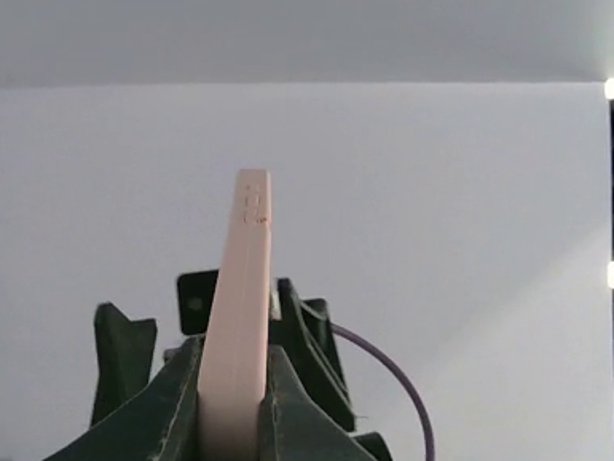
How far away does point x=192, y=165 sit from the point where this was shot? 82.1 cm
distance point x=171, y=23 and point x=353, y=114 29.6 cm
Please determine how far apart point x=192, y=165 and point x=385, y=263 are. 29.1 cm
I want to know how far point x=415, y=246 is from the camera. 87.9 cm
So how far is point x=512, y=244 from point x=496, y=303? 8.7 cm
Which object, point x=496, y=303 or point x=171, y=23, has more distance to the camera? point x=496, y=303
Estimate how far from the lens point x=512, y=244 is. 91.3 cm
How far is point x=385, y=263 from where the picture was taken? 86.7 cm
